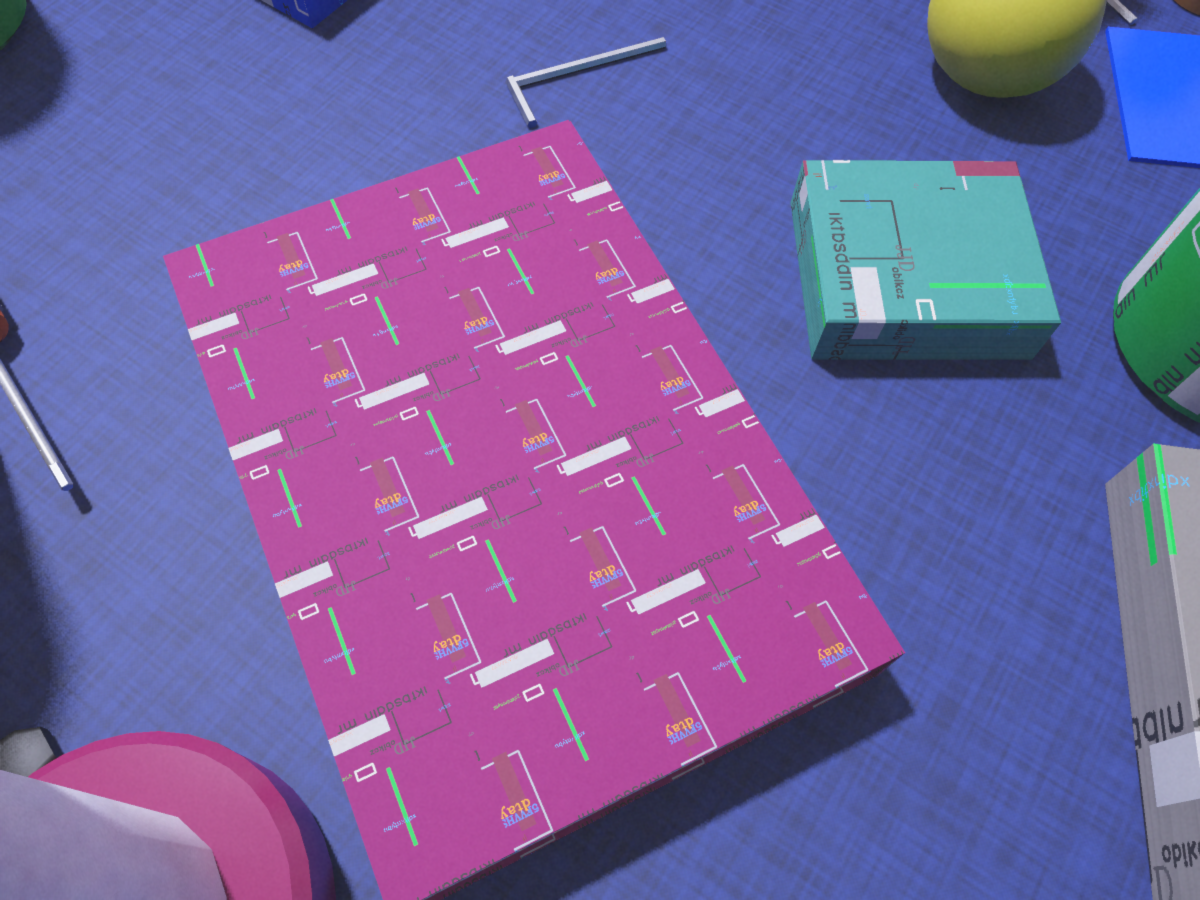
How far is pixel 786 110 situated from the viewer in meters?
0.416

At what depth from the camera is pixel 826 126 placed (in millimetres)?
412

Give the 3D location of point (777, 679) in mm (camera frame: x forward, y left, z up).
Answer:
(272, -51, -66)

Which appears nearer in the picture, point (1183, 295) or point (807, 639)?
point (807, 639)

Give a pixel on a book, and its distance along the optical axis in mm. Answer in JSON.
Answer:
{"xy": [511, 506], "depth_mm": 295}

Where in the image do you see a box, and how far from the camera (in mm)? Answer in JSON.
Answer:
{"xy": [920, 261], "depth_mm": 347}

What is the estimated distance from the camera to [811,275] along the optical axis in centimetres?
35.6

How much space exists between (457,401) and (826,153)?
0.205 meters

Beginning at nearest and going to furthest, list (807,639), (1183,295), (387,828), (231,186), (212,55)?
(387,828)
(807,639)
(1183,295)
(231,186)
(212,55)

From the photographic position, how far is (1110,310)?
370 mm

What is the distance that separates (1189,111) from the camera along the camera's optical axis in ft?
1.367

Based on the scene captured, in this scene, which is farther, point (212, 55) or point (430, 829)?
point (212, 55)

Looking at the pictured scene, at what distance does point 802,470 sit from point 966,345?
0.080 m

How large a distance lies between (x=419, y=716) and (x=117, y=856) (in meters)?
0.089

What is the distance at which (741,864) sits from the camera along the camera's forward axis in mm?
277

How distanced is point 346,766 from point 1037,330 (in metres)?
0.275

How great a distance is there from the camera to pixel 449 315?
0.327 metres

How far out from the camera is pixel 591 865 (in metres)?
0.276

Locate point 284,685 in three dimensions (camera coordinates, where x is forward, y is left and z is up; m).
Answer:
(0.298, 0.100, -0.075)
